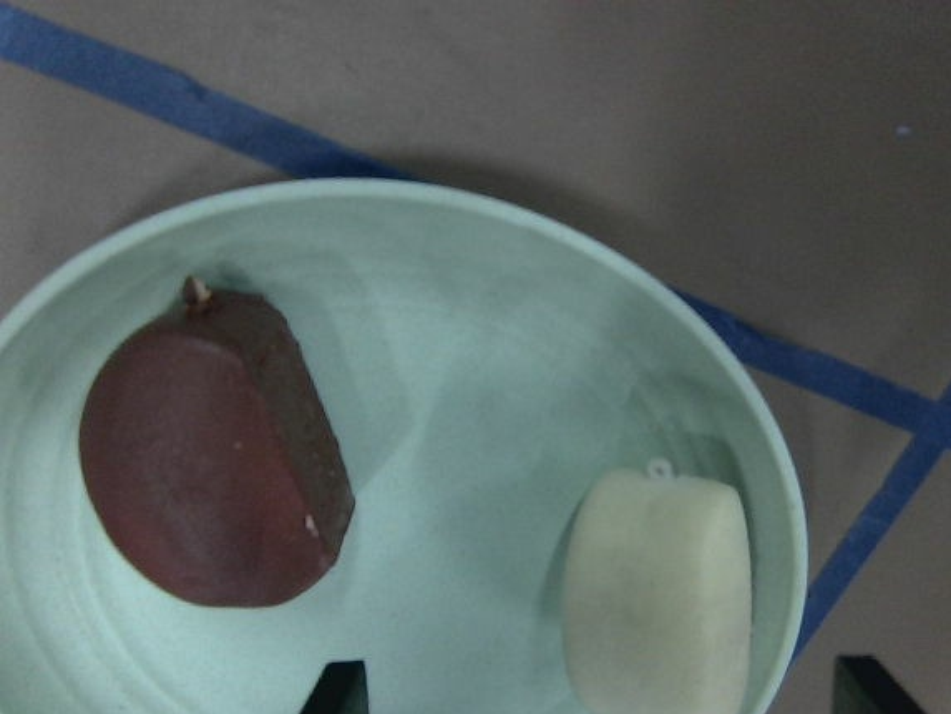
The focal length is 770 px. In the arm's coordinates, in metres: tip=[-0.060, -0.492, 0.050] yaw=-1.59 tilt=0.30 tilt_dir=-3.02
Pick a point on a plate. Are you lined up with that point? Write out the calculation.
Plate: pixel (495, 361)
Spot straight below the gripper: (587, 628)
Offset right in the image ≈ -0.020 m
Offset up in the image ≈ 0.055 m
Image right, in the arm's axes = (cos(yaw), sin(yaw)) = (cos(-1.59), sin(-1.59)) = (-0.019, -1.000)
Image up, in the arm's axes = (-sin(yaw), cos(yaw)) = (1.000, -0.019)
Move = offset right × image right + offset up × image up = -0.020 × (-0.019, -1.000) + 0.055 × (1.000, -0.019) = (0.055, 0.019) m
New position = tip + move = (-0.060, -0.492) + (0.055, 0.019) = (-0.005, -0.473) m
Distance to move = √(0.055² + 0.019²) = 0.058 m
Lined up (within 0.02 m)? 0.058 ≥ 0.02, so no
